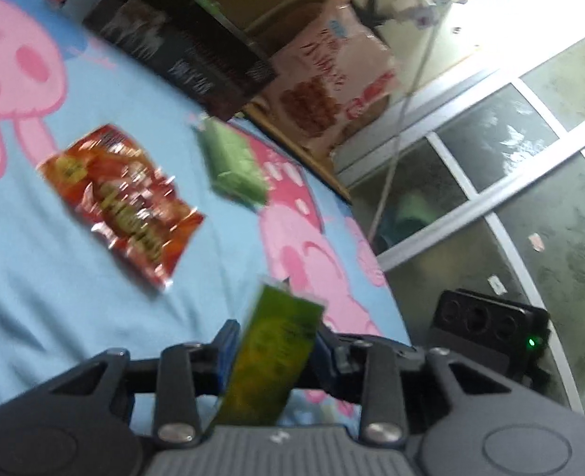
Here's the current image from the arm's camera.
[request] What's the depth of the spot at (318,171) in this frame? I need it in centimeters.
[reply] Approx. 58.5 cm
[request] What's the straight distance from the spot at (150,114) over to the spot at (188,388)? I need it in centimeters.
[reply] Approx. 24.2 cm
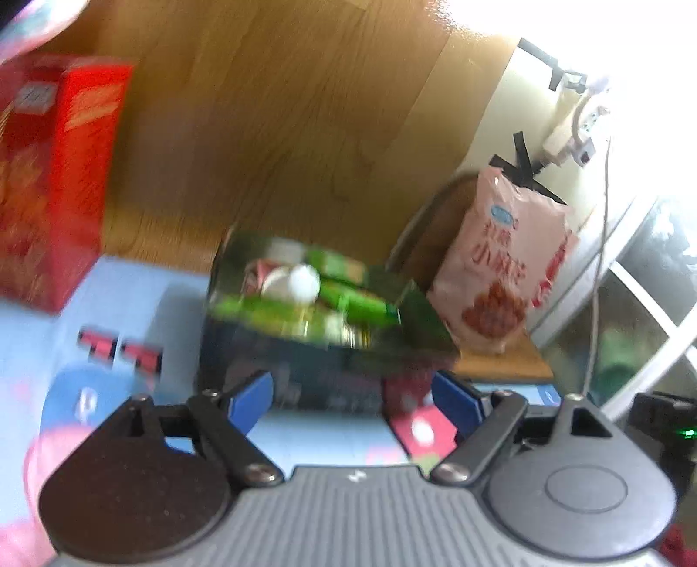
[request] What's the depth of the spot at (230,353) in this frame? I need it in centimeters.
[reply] Approx. 19.3 cm
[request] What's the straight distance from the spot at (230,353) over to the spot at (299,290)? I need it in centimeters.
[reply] Approx. 8.6 cm
